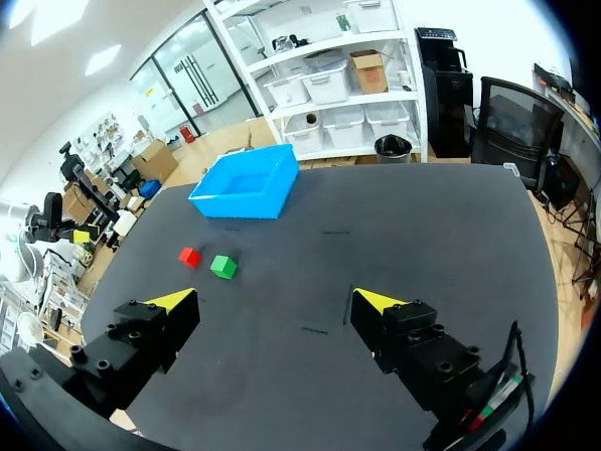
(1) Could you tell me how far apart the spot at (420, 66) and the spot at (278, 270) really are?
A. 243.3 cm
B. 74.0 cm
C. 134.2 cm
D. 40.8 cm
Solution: C.
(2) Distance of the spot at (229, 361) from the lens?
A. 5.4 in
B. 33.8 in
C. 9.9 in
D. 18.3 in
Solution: C.
